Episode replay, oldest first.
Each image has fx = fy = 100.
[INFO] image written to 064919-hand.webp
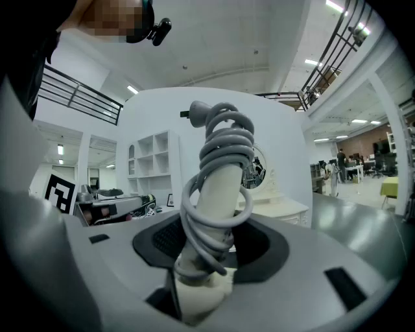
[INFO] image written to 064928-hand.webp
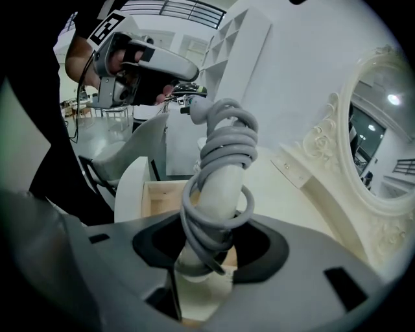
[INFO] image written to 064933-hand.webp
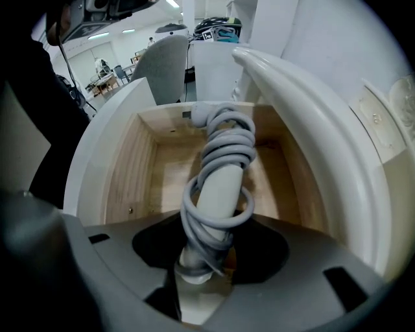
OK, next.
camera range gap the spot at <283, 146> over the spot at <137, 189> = 2 inches
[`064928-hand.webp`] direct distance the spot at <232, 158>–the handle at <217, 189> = 1 inch
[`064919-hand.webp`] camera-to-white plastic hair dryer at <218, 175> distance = 4 inches
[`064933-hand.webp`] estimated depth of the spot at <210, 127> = 4 inches
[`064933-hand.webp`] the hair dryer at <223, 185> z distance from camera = 3 inches
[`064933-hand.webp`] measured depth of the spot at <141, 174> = 5 inches
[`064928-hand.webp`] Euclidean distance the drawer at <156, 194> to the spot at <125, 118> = 117 inches
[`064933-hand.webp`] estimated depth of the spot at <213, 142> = 3 inches
